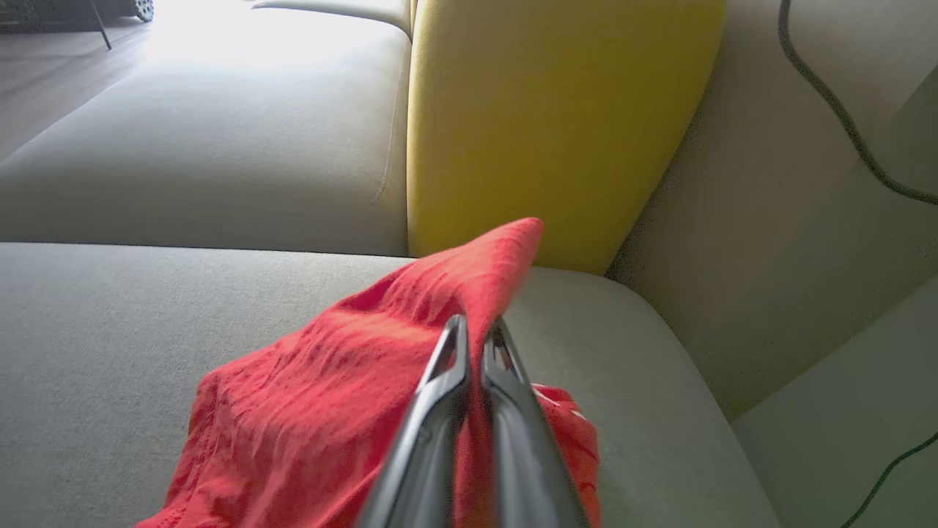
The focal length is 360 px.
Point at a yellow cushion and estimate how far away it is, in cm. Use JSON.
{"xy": [558, 83], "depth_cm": 35.3}
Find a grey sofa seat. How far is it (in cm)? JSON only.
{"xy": [232, 151], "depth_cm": 53.0}
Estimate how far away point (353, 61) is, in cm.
91.9
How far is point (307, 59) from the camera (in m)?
0.88
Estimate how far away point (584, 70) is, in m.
0.34
